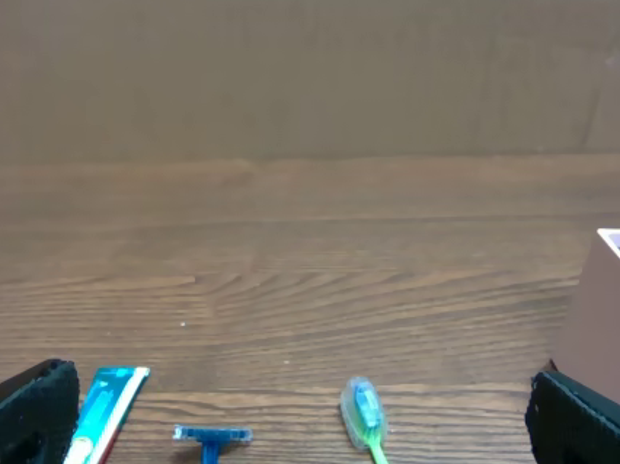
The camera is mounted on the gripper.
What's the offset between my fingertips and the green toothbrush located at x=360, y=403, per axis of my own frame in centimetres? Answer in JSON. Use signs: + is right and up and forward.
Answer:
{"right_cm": 3.3, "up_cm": -13.3, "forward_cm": 11.9}
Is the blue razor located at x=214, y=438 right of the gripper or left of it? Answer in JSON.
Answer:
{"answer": "left"}
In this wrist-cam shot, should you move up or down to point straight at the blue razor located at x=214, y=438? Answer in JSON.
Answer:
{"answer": "down"}
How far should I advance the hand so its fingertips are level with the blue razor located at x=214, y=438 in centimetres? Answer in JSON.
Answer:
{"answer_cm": 10.5}
